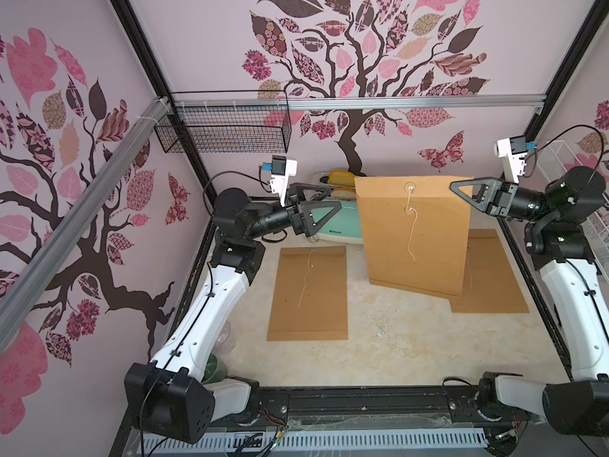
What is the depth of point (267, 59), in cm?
85.8
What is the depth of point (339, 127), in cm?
104.2
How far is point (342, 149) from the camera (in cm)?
111.2
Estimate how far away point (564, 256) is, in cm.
47.9
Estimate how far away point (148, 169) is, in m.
0.858
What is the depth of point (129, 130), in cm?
77.4
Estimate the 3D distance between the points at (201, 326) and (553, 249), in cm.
57.6
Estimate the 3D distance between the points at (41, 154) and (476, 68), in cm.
107.3
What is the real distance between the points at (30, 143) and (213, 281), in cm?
42.2
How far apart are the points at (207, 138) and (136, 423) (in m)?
0.787
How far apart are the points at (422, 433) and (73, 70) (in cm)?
113.1
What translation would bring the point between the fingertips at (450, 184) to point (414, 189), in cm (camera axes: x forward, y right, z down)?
2.3, -6.3, 0.7
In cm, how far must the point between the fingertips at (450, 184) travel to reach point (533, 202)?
14.4
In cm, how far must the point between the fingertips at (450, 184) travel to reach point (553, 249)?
20.2
